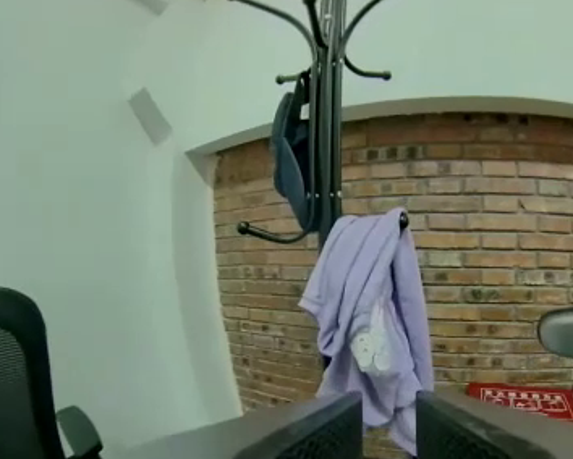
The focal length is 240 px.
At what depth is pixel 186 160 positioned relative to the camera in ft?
3.58

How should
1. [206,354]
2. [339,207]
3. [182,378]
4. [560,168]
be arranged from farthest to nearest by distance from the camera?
[206,354]
[182,378]
[560,168]
[339,207]

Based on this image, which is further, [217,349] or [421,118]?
[217,349]

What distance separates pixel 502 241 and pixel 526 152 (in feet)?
0.98

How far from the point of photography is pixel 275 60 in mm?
844

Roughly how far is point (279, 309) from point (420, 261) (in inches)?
22.54

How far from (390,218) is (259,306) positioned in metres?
0.83

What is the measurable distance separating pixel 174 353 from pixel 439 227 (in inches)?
43.64

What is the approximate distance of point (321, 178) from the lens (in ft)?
1.31

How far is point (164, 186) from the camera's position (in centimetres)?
103.7

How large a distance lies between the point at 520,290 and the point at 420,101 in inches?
25.37

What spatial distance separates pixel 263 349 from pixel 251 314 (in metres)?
0.16

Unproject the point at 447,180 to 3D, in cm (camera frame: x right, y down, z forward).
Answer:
(47.1, -17.2, 63.8)

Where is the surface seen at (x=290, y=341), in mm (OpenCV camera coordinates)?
(-4, 441, 927)

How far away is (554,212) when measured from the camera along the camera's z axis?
0.44 meters

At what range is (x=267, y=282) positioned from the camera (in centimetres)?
98.9

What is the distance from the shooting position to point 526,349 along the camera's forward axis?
1.447 feet

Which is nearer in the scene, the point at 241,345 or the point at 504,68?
the point at 504,68

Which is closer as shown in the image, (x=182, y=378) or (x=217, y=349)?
(x=182, y=378)

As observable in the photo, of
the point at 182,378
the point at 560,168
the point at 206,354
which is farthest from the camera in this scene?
the point at 206,354

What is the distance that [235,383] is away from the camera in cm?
112.0

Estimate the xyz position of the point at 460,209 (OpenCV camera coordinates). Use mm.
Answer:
(505, -82, 609)

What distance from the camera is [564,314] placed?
0.07 meters
